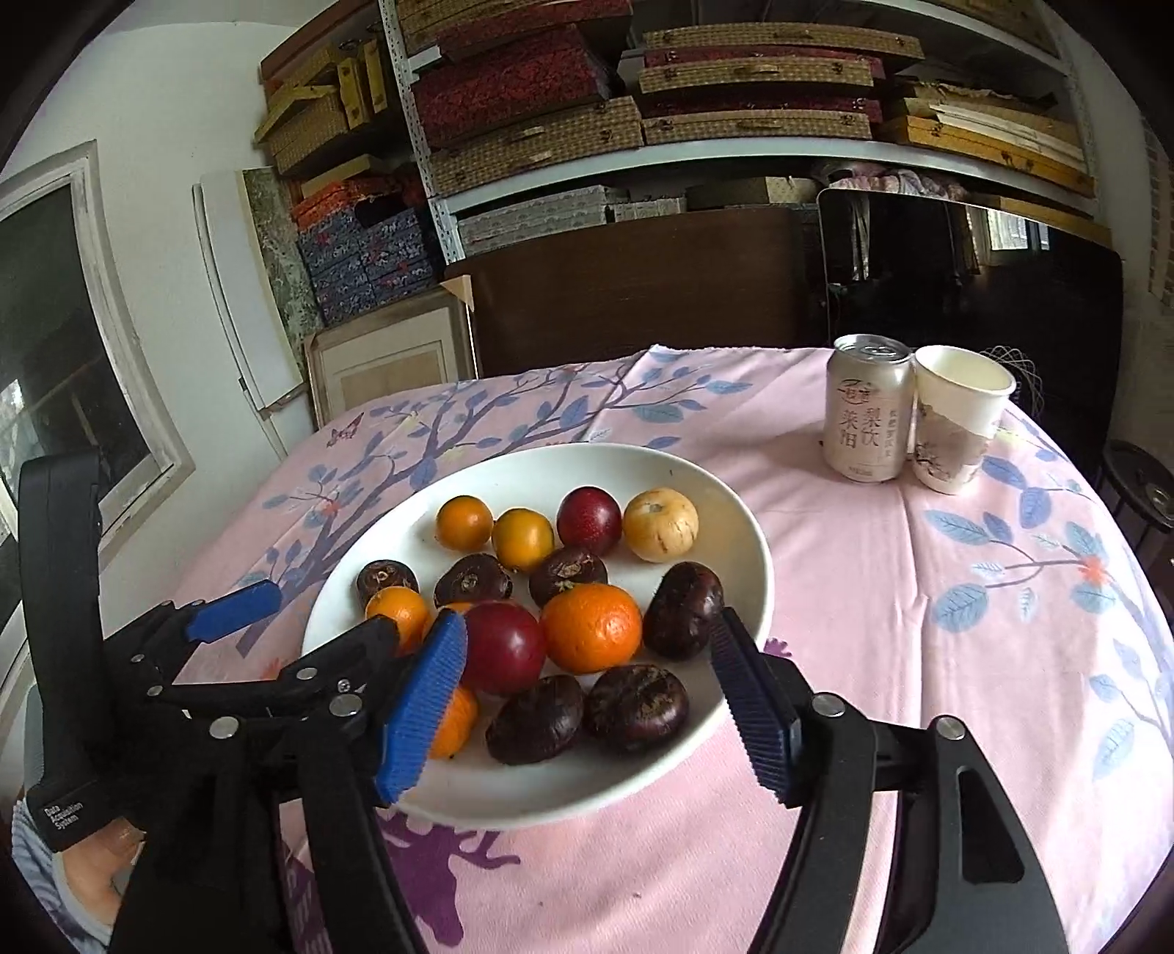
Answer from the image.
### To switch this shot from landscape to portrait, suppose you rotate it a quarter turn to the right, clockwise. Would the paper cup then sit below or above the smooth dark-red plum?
below

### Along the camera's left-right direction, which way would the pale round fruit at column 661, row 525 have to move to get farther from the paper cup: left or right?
left

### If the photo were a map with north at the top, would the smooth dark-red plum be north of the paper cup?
no

